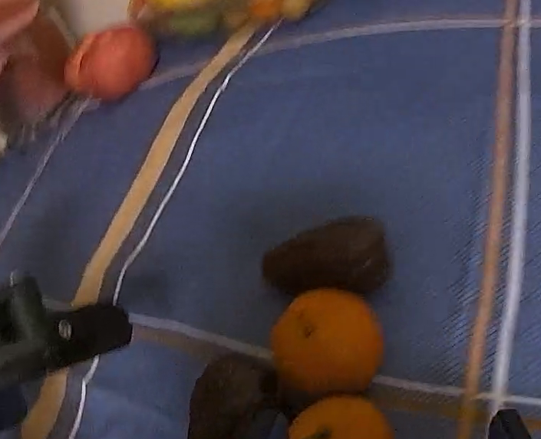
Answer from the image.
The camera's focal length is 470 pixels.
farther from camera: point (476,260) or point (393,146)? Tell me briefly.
Between point (476,260) and point (393,146), the one lying at greater depth is point (393,146).
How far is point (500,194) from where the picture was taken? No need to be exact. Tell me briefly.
Looking through the camera, point (500,194) is about 18cm away.
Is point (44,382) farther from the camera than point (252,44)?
No.
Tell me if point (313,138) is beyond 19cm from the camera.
Yes.
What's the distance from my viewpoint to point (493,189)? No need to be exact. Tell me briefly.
Point (493,189) lies at roughly 18cm from the camera.
